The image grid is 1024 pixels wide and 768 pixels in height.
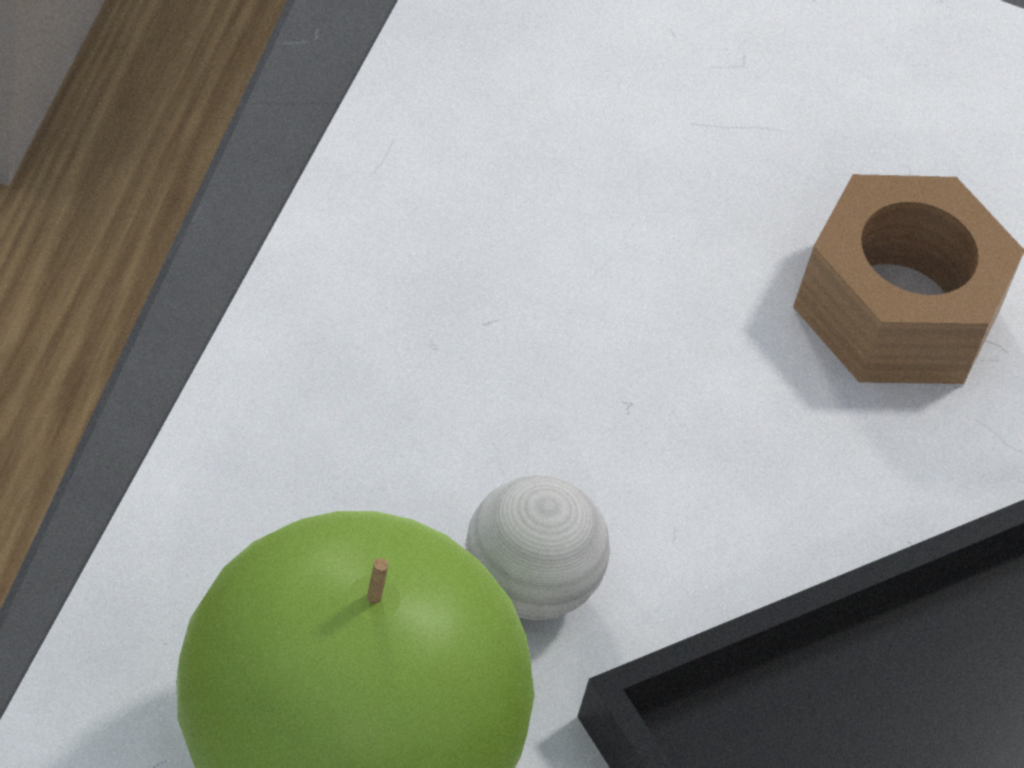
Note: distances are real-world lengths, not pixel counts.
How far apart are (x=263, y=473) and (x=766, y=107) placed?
0.150 m

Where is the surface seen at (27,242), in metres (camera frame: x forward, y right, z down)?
(1.888, -0.262, -0.076)

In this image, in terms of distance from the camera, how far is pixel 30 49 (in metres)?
1.852

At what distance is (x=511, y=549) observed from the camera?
64.5 cm

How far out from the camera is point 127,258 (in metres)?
1.892

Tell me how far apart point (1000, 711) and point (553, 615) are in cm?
8.8

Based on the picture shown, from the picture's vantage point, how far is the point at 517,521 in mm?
646

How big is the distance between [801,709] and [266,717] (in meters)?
0.119

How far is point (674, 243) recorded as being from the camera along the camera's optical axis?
2.382 ft

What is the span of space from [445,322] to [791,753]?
0.117 meters

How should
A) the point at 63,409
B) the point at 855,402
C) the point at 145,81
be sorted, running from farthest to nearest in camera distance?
the point at 145,81
the point at 63,409
the point at 855,402

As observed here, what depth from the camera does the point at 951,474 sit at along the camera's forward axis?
0.700 metres

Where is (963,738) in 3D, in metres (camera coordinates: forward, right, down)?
(0.659, 0.085, 0.067)

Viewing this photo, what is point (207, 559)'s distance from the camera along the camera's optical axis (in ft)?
2.171

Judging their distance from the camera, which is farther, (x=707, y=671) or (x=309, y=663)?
(x=707, y=671)

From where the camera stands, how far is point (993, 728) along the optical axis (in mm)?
661

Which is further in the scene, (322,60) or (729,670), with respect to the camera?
(322,60)
